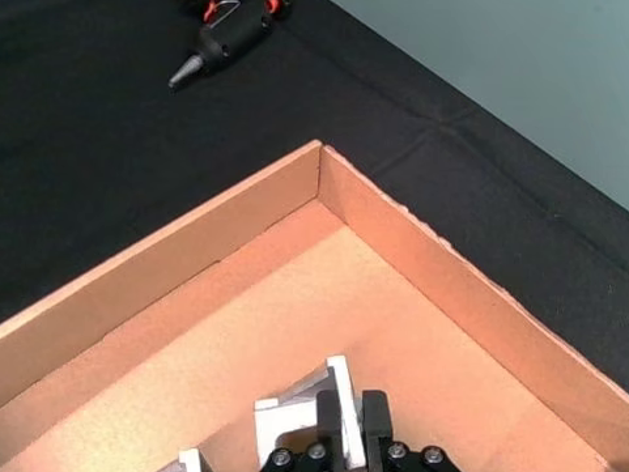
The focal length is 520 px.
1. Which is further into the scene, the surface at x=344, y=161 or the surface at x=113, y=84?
The surface at x=113, y=84
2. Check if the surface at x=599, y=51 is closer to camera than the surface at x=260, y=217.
No
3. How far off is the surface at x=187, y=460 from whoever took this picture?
169 mm
